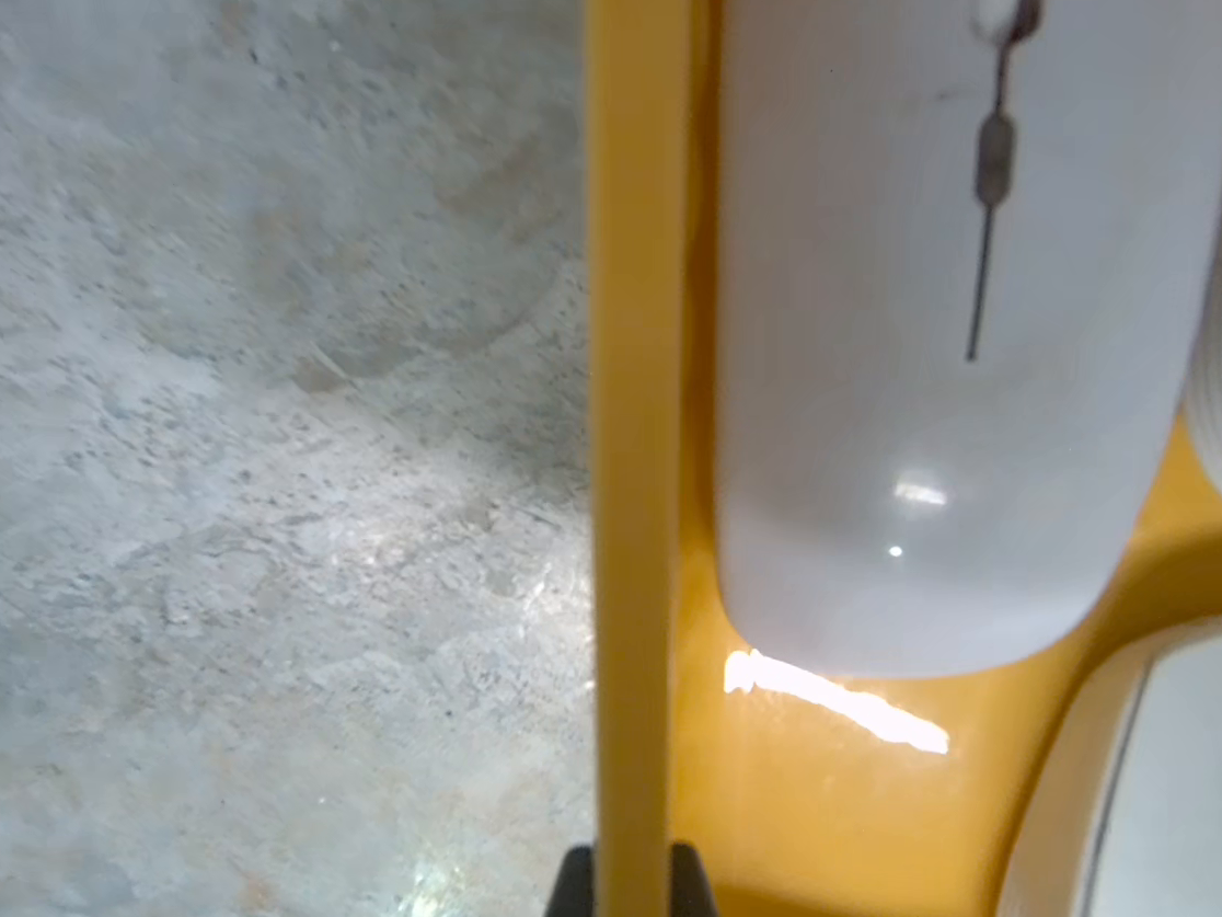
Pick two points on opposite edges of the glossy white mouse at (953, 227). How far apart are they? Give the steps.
Physical size ≈ 6.0 cm
Edges: (717, 222), (1213, 233)
Size in pixels = √((1213 − 717)² + (233 − 222)²) = 496 px
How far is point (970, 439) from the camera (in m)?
0.095
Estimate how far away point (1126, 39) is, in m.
0.083
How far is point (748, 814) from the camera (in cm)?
14.3
